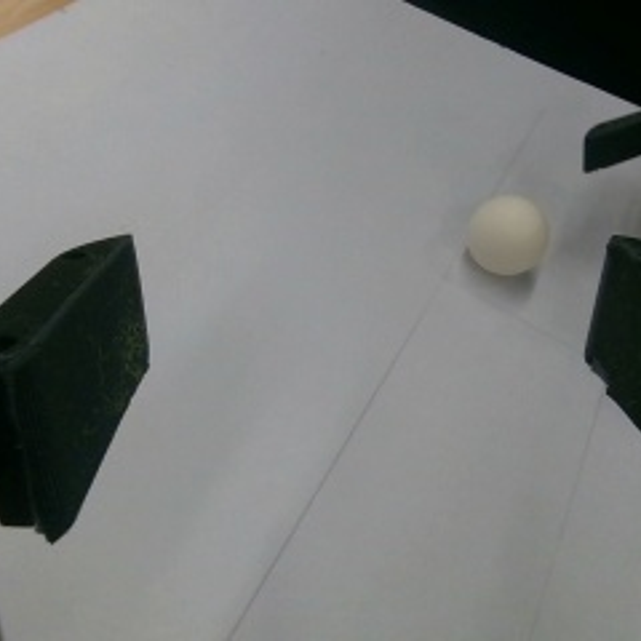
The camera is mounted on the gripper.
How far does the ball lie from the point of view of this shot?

about 27.8 centimetres

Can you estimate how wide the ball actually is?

about 3.8 centimetres

